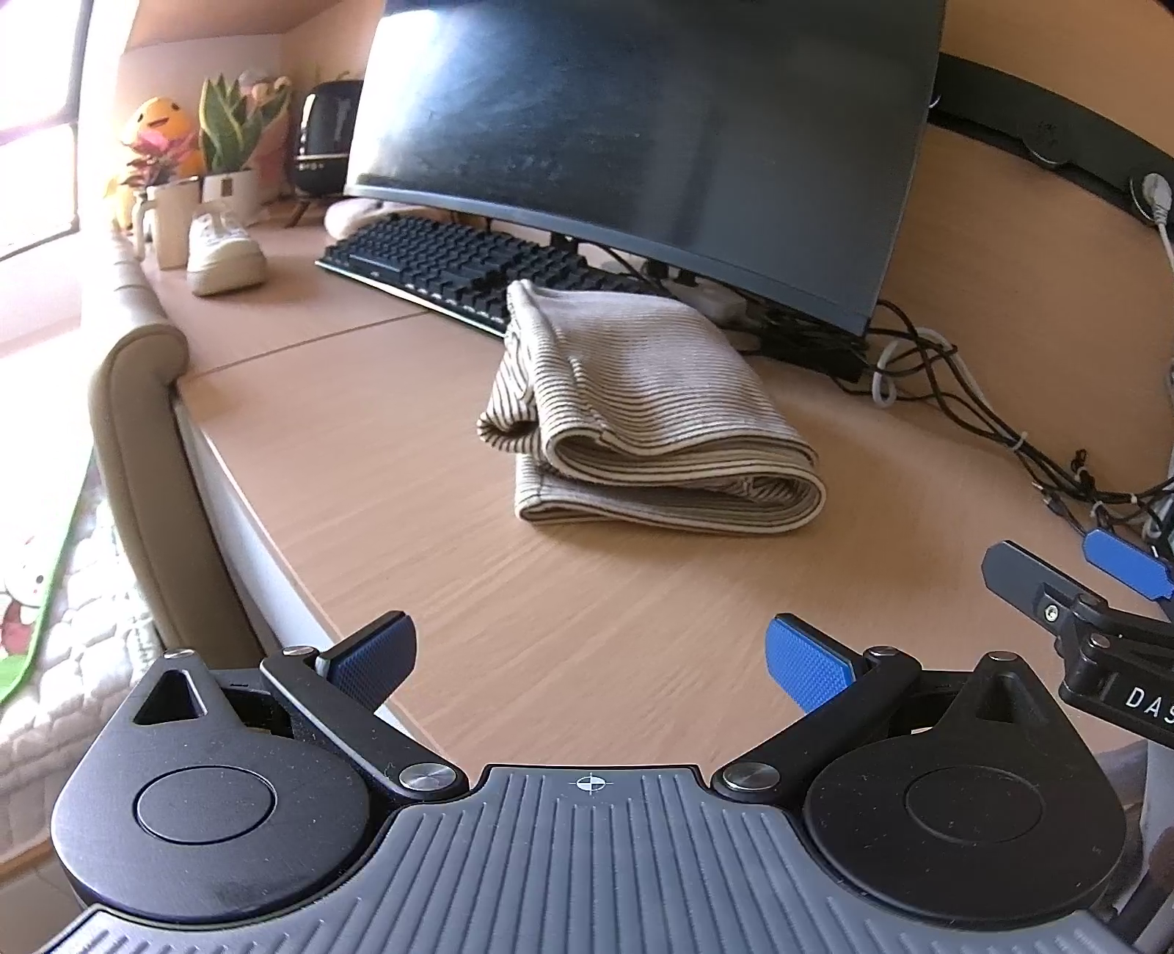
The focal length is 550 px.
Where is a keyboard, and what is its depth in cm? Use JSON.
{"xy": [454, 269], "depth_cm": 53.6}
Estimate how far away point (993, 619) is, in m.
0.249
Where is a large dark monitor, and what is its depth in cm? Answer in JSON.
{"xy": [739, 144], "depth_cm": 35.1}
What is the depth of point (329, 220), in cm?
87.4
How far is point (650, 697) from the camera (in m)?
0.201
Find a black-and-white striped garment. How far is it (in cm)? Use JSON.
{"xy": [625, 409], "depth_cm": 27.6}
